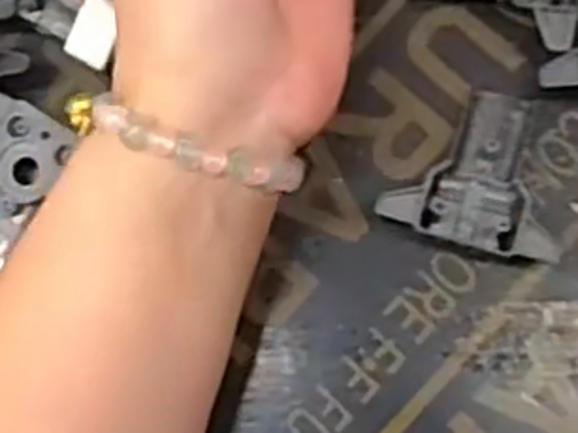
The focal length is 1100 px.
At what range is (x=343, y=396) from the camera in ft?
1.232

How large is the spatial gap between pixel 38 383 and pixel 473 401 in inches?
5.82

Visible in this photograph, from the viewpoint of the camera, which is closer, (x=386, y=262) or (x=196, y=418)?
(x=196, y=418)

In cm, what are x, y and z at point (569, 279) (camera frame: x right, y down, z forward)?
(9.4, 2.1, 37.6)

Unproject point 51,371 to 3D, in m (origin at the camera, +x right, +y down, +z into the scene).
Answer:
(-0.068, 0.044, 0.310)

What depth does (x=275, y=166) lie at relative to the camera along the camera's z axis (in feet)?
1.045

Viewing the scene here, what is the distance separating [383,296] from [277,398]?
0.165 ft

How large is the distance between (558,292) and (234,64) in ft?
0.473

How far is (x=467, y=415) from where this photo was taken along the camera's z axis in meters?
0.373

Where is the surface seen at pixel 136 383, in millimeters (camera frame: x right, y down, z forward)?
(-45, 49, 320)

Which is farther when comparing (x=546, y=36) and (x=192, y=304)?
(x=546, y=36)

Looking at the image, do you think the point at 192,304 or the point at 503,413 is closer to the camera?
the point at 192,304

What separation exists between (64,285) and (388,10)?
0.530 ft

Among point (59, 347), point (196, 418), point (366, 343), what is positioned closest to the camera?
point (59, 347)

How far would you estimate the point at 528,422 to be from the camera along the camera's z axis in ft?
1.217

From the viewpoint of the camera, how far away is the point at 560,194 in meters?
0.382

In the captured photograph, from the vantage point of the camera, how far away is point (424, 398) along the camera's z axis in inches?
14.76

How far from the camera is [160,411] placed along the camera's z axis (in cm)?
32.9

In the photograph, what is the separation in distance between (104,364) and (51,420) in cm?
2.2

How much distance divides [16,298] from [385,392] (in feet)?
0.430

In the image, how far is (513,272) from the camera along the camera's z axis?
0.379 meters

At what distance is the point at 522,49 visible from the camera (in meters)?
0.391

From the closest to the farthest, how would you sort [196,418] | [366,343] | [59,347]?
1. [59,347]
2. [196,418]
3. [366,343]
